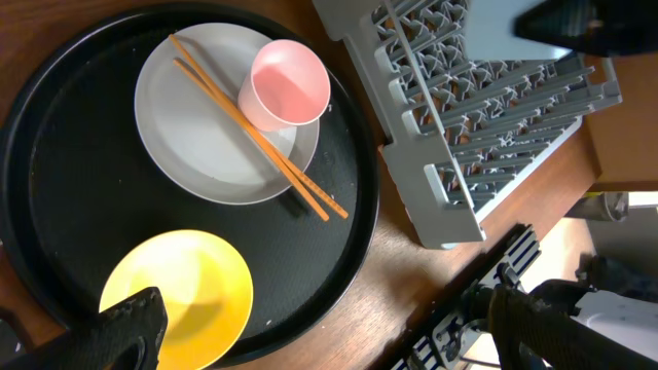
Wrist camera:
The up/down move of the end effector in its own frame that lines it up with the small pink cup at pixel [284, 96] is 3 mm up.
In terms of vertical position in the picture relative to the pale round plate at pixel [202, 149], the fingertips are further down.
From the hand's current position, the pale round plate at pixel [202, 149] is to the left.
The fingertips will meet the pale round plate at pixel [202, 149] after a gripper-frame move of 129 mm to the left, 44 mm down and 249 mm forward.
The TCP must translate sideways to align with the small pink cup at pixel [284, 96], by 47 mm to the left.
